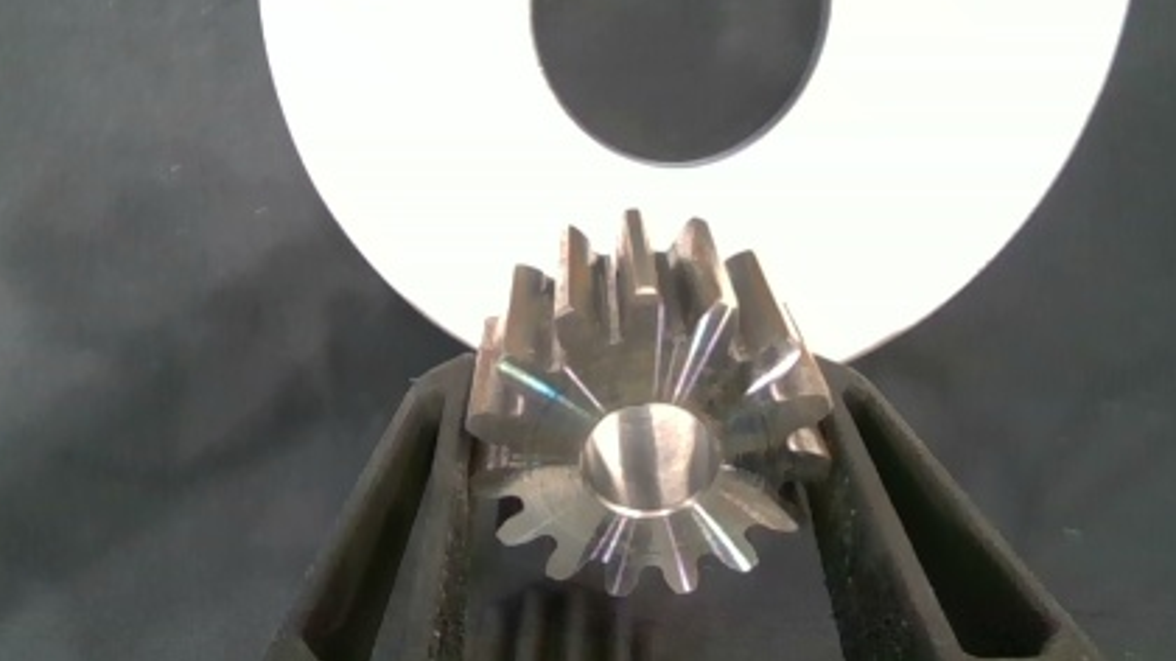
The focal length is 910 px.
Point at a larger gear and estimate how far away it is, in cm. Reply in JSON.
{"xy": [653, 393], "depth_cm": 10.1}
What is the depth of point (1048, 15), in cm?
14.6
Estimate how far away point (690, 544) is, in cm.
10.8
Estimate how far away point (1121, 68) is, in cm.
15.2
